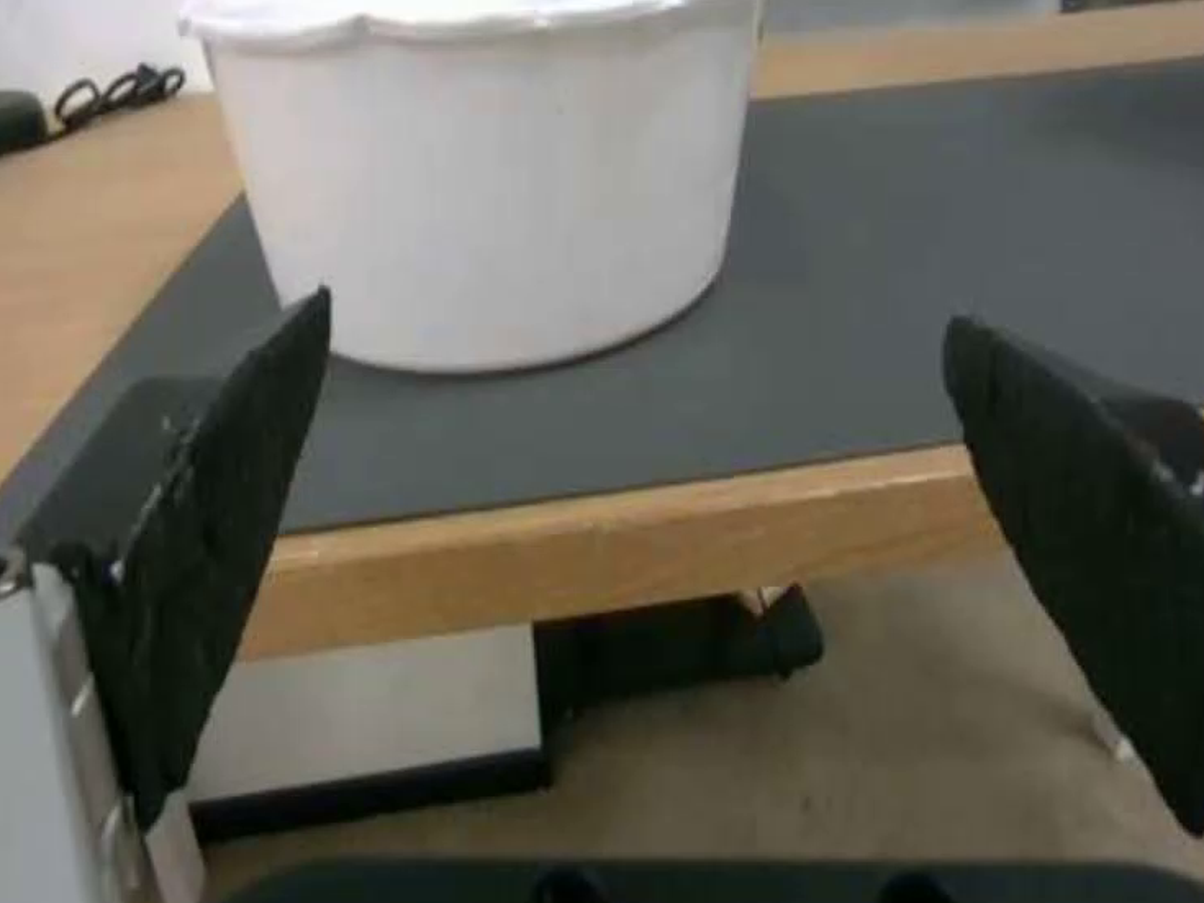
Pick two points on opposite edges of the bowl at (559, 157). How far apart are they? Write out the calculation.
Actual size ≈ 18.1 cm
Edge pixels: (245, 190), (741, 138)
Size in the image = √((741 - 245)² + (190 - 138)²) = 499 px
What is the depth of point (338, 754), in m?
1.082
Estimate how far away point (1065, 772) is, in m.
1.089
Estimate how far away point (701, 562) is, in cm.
23.6
